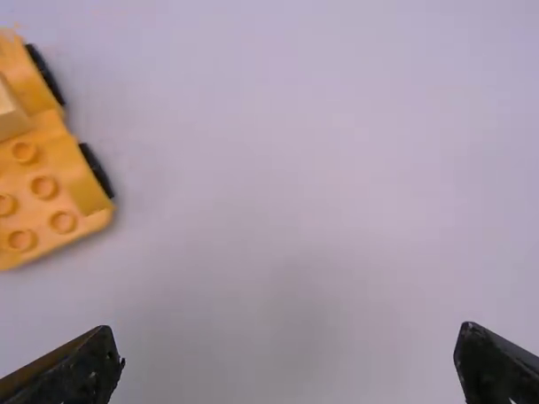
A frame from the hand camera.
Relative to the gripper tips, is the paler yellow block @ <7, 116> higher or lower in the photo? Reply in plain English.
The paler yellow block @ <7, 116> is higher in the photo.
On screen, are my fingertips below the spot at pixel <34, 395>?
No.
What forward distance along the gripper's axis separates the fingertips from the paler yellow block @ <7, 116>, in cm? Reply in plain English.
The gripper's remaining advance to be level with the paler yellow block @ <7, 116> is 6 cm.
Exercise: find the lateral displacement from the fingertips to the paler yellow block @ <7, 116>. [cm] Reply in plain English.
Measured left/right from the fingertips, the paler yellow block @ <7, 116> sits 10 cm left.
